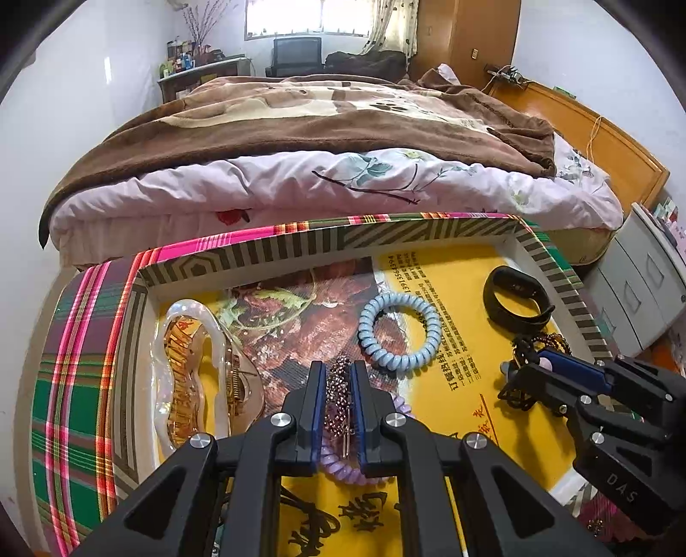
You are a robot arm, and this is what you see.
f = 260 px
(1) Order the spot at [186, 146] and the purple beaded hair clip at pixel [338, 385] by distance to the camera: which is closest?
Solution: purple beaded hair clip at pixel [338, 385]
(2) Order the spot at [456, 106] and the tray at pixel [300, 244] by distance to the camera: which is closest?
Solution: tray at pixel [300, 244]
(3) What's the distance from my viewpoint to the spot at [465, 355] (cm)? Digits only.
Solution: 15
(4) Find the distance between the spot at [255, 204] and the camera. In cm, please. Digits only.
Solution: 42
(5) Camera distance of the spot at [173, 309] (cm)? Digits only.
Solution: 12
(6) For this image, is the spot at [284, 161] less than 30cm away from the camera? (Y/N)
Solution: N
